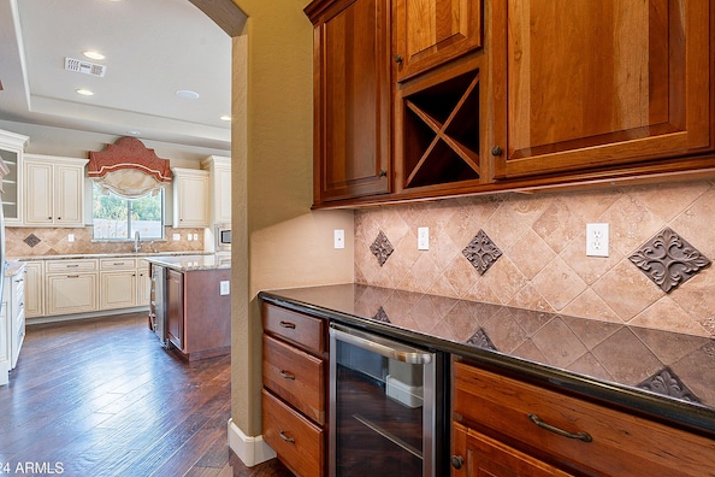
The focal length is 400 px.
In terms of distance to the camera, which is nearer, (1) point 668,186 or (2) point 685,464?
(2) point 685,464

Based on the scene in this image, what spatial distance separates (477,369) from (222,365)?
3.26m

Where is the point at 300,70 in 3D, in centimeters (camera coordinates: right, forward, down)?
(-33, 228, -96)

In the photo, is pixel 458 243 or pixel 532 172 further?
pixel 458 243

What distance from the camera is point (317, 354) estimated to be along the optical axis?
170 centimetres

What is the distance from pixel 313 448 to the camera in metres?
1.71

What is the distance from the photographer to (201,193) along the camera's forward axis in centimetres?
703

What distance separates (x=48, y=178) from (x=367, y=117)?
5771 mm

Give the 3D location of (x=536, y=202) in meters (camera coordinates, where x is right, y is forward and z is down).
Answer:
(0.70, 1.55, -0.14)

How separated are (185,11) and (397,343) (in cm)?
321

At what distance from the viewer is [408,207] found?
211 centimetres

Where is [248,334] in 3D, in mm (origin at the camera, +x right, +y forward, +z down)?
(-580, 2152, 509)

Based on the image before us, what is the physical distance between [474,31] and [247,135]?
1.26 metres

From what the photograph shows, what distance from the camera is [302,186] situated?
230 centimetres

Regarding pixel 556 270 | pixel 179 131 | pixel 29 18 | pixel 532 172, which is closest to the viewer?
pixel 532 172

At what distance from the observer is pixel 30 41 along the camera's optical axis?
3.63 metres

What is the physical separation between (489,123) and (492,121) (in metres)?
0.02

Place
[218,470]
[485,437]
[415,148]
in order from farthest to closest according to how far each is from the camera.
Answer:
[218,470], [415,148], [485,437]

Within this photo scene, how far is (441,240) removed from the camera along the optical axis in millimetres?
1925

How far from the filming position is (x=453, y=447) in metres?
1.16

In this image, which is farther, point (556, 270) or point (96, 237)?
point (96, 237)

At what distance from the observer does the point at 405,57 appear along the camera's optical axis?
1690 millimetres

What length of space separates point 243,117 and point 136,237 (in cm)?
540
